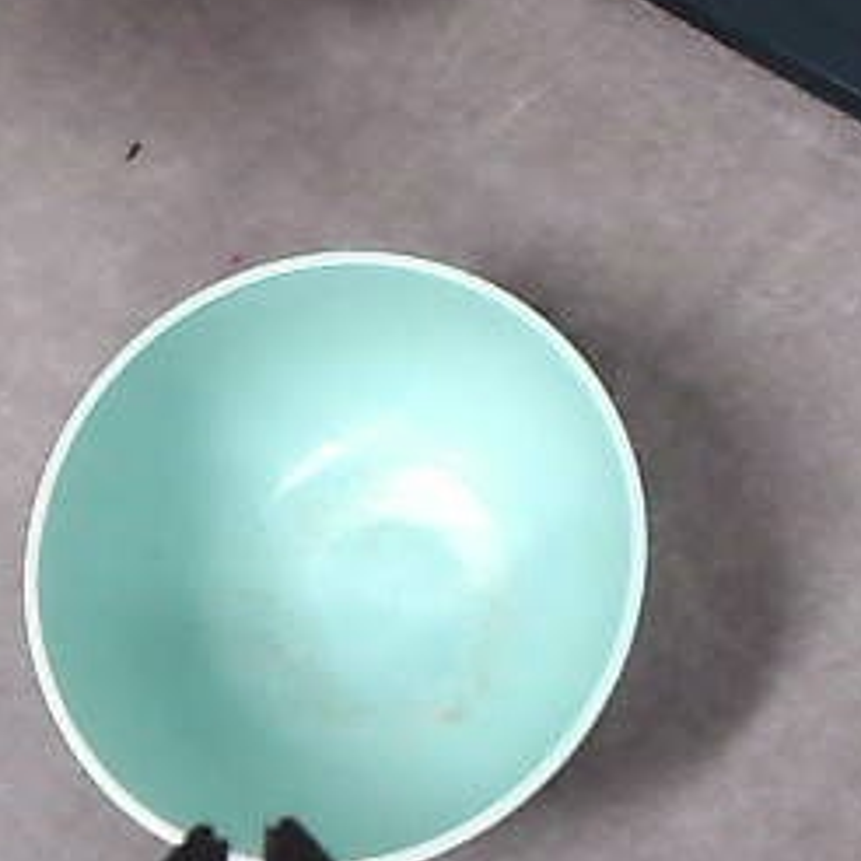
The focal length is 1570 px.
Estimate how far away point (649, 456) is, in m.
0.34
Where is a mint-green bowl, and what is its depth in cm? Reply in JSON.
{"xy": [337, 554], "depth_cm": 35.0}
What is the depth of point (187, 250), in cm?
38.6
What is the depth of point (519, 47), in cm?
37.1
